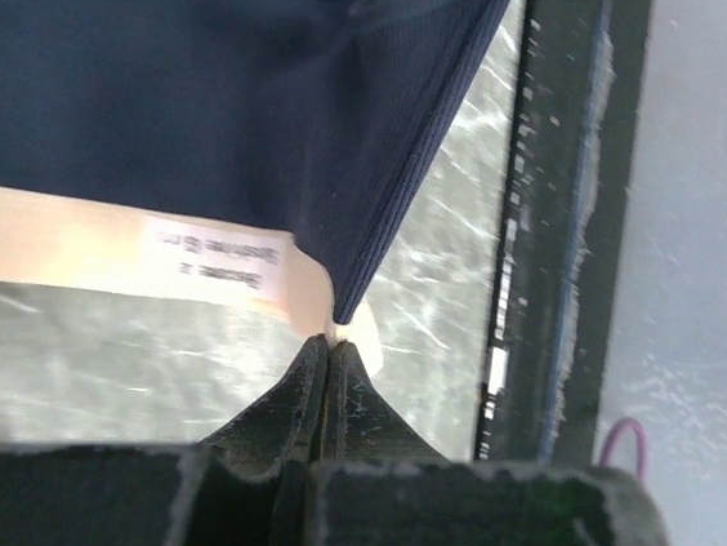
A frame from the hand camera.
Question: depth check: point x=272, y=89 vs point x=651, y=203, which is farther
Reply in plain English.
Answer: Point x=651, y=203 is farther.

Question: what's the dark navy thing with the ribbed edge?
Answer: it looks like a piece of navy fabric, maybe a garment, with a ribbed trim.

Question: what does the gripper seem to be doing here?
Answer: it seems to be pinching the corner of some dark cloth, maybe to move or fold it.

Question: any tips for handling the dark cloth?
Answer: keep a firm pinch on the corner and move it slowly so it doesn't slip or bunch up.

